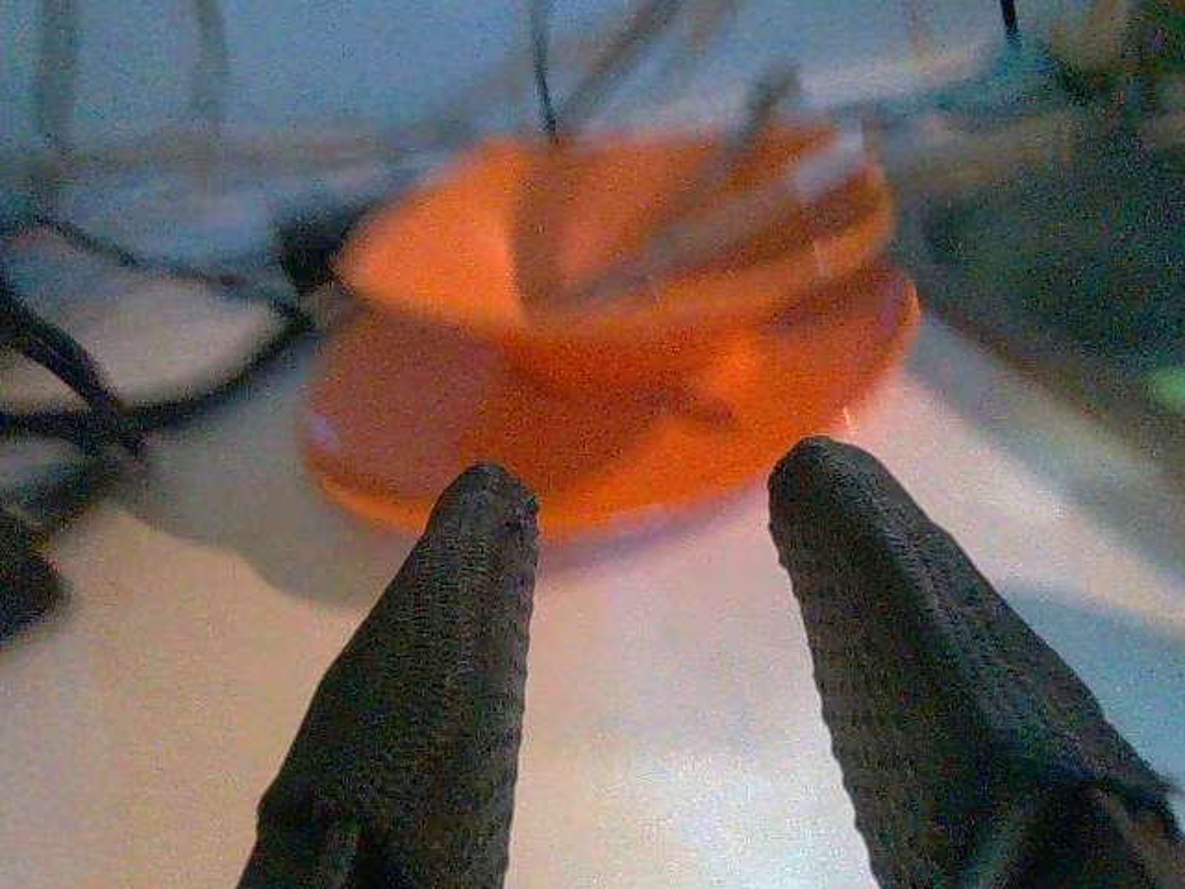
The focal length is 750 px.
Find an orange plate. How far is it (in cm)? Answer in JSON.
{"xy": [643, 445], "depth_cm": 25.0}
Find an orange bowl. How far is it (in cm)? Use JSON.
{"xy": [524, 217], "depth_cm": 32.6}
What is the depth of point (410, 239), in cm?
28.9
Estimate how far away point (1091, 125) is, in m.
0.460
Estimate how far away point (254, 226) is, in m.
0.415
